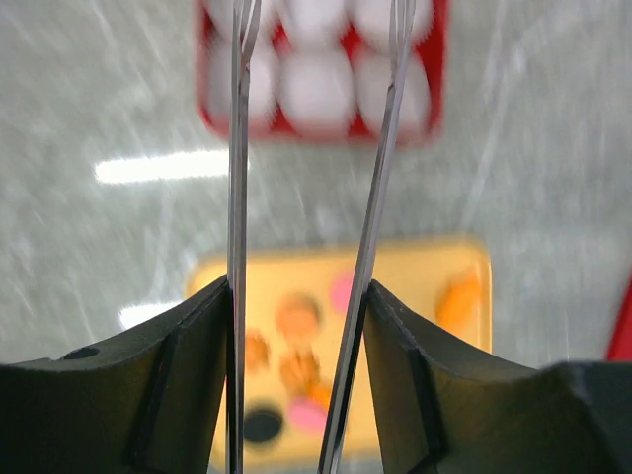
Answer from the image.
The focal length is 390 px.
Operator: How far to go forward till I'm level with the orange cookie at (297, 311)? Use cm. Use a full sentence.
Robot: Ignoring sideways offset, the orange cookie at (297, 311) is ahead of the fingertips along the gripper's pointing direction by 10.1 centimetres.
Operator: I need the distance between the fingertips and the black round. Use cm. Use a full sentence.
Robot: The distance from the fingertips to the black round is 29.4 centimetres.
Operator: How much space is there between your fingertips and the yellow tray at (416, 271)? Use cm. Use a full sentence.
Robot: Measured from the fingertips, the yellow tray is 27.2 centimetres away.
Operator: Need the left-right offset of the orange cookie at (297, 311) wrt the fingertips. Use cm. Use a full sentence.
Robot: For the fingers to line up with the orange cookie at (297, 311), the hand should shift 1.2 centimetres left.
